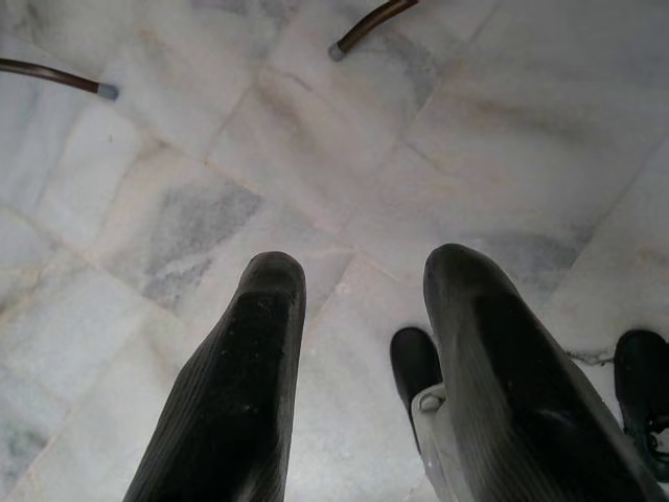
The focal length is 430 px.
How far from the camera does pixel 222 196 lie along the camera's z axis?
721 millimetres

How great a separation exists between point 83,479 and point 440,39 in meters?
0.941

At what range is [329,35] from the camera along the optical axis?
2.364 feet

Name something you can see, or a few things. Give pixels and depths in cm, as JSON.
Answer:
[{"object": "tiled floor", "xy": [314, 136], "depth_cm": 70.5}]

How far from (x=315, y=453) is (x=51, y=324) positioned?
0.515 metres

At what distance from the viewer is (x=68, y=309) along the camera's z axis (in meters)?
0.748

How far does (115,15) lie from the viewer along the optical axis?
2.712 feet

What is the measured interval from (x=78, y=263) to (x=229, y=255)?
0.936 ft

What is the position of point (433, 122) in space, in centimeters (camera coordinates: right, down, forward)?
(15.4, -20.2, 67.6)

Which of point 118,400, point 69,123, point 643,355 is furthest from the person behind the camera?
point 69,123

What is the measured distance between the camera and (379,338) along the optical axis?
65.4cm

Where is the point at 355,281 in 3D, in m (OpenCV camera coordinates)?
(0.030, 0.050, 0.669)

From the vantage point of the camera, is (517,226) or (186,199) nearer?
(517,226)

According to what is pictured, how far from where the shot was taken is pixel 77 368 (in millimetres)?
733

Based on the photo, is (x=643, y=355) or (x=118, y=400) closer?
(x=643, y=355)

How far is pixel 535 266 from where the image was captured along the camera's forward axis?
63.3cm

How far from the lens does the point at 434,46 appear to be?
27.12 inches

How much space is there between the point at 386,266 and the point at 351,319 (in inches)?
3.89
